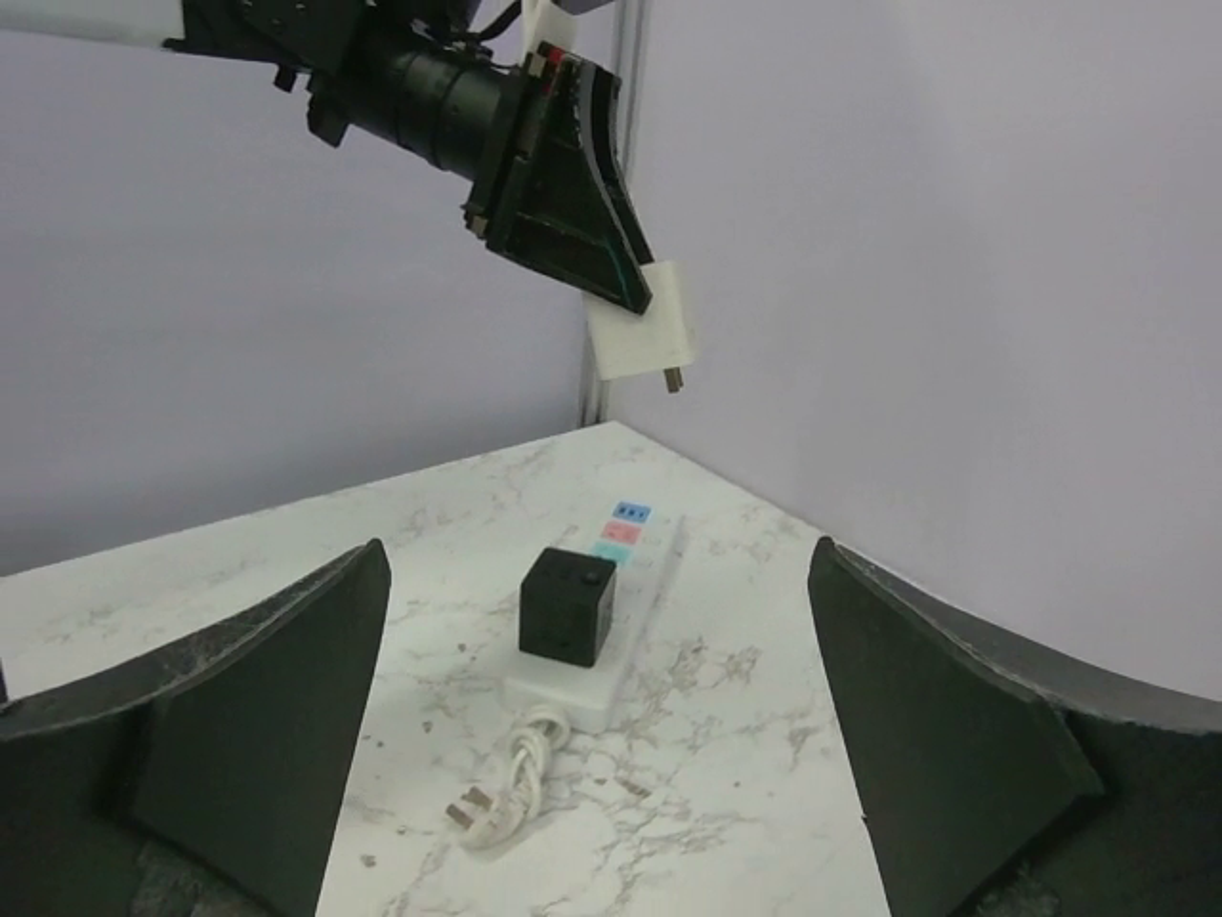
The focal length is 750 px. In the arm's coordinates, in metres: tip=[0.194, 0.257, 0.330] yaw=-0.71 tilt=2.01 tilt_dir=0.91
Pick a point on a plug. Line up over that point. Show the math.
Plug: pixel (655, 342)
Going straight down, the gripper lands: below the picture
Gap right in the picture ≈ 0.031 m
Gap up in the picture ≈ 0.260 m
Picture right, in the arm's axes = (cos(yaw), sin(yaw)) = (cos(-0.71), sin(-0.71)) = (0.758, -0.652)
Picture up, in the arm's axes = (-sin(yaw), cos(yaw)) = (0.652, 0.758)
Move = gap right * picture right + gap up * picture up = 0.031 * (0.758, -0.652) + 0.260 * (0.652, 0.758) = (0.193, 0.177) m
Target = tip + move = (0.194, 0.257) + (0.193, 0.177) = (0.387, 0.434) m
Distance to move = sqrt(0.193^2 + 0.177^2) = 0.262 m
Lined up to begin with (within 0.02 m)? 0.262 >= 0.02, so no
